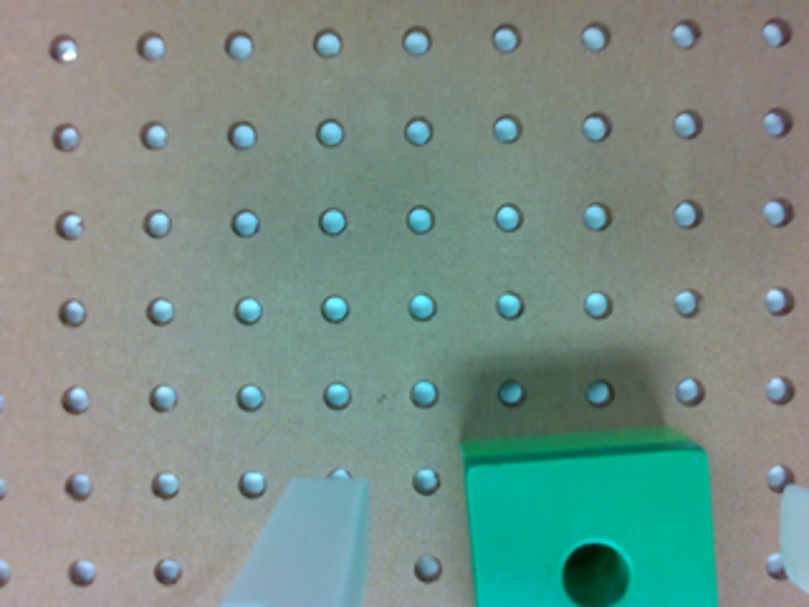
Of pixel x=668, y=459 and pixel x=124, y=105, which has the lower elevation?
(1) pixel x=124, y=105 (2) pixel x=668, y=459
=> 1
